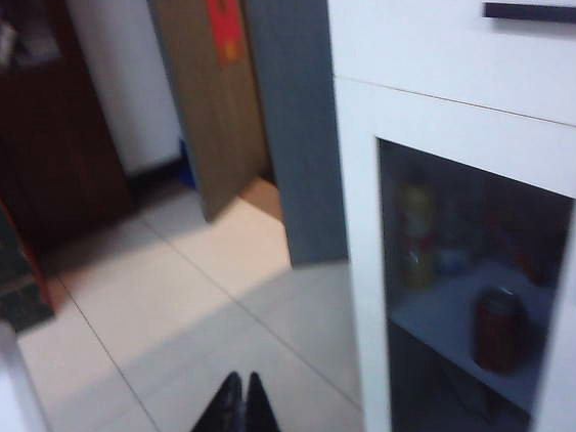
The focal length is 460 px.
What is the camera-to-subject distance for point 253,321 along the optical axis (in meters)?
1.520

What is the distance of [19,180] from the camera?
1804 mm

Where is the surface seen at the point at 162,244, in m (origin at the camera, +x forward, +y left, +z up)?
(1.970, 0.533, -0.119)

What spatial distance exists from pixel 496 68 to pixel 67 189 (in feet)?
6.142

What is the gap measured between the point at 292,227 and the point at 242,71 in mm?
813

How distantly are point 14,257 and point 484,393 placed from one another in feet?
4.665

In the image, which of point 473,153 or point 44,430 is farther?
point 473,153

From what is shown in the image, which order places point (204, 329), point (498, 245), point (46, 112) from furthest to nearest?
point (46, 112)
point (204, 329)
point (498, 245)

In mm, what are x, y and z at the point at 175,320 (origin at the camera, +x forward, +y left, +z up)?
(1572, 378, -352)

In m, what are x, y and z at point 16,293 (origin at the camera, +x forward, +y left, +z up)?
(1.557, 0.904, -0.257)

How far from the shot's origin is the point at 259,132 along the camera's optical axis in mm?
2234

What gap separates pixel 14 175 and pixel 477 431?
5.753ft

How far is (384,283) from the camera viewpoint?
30.13 inches

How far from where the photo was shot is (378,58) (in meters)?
0.554

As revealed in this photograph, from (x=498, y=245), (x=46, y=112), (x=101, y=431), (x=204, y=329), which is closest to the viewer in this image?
(x=498, y=245)

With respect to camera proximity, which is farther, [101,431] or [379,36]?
[101,431]

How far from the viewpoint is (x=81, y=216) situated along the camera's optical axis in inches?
79.74

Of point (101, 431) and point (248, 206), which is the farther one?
point (248, 206)

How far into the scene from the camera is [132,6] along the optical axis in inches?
76.02

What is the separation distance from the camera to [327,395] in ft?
4.129

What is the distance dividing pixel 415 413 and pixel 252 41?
40.05 inches

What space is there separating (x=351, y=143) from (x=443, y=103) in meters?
0.172

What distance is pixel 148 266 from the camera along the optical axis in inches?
72.87
